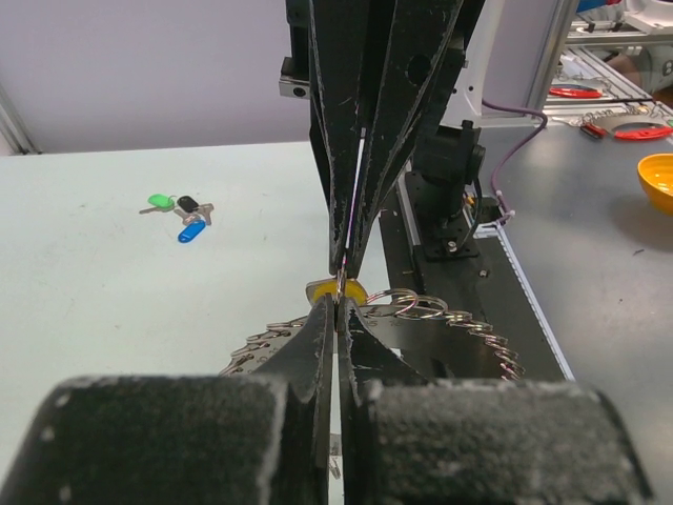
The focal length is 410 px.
In this picture, how far from the camera is pixel (570, 126)?
Answer:
788 mm
Give me the range from the camera to pixel (95, 139).
Answer:
834 mm
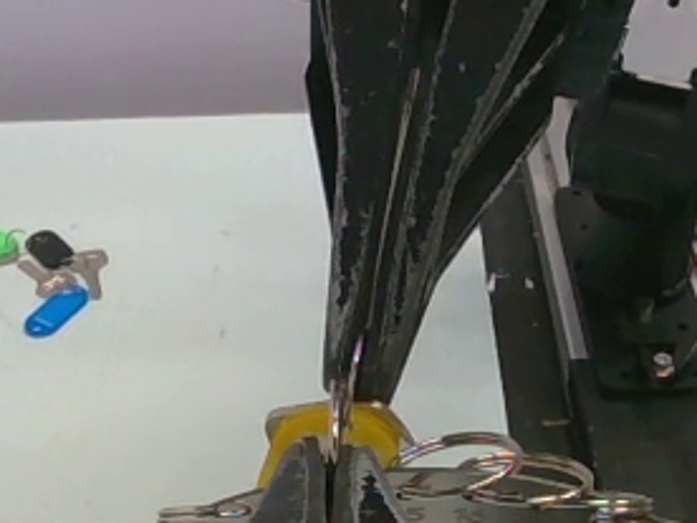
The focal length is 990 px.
In this picture, how far from the camera is pixel (642, 137)?
Answer:
513 mm
Give me the range from the camera to pixel (89, 382).
Answer:
569 mm
